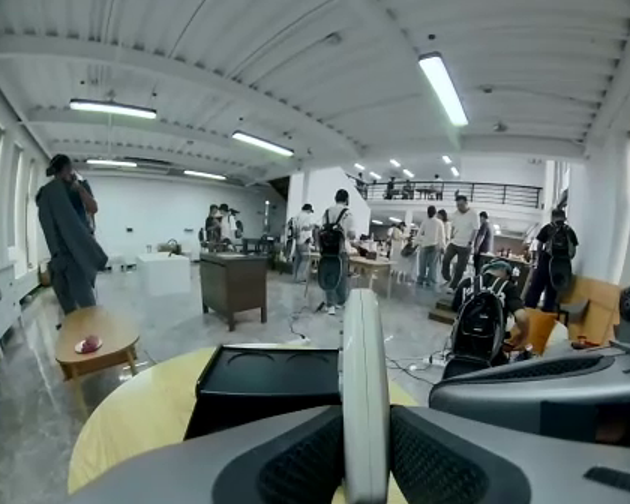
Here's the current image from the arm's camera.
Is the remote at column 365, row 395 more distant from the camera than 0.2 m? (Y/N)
N.
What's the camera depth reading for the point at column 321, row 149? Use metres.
4.58
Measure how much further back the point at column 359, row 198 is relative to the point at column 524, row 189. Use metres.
1.95
